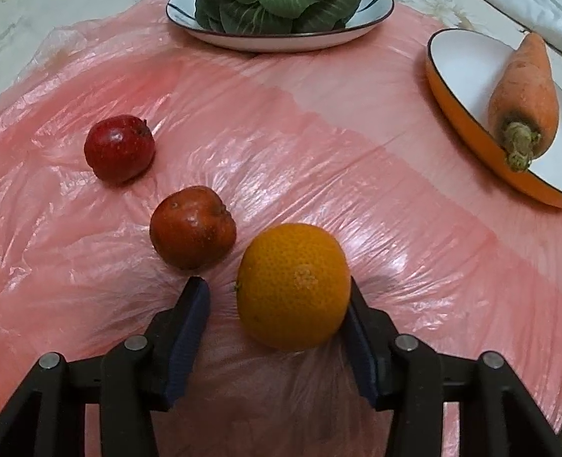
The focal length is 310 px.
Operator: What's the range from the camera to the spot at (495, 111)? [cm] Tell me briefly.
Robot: Looks like 13.5 cm.
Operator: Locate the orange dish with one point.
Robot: (464, 64)
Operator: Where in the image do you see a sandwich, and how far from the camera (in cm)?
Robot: No sandwich in view, so I can't say.
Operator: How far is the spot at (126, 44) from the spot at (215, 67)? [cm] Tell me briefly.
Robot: I'd say 9.6 cm.
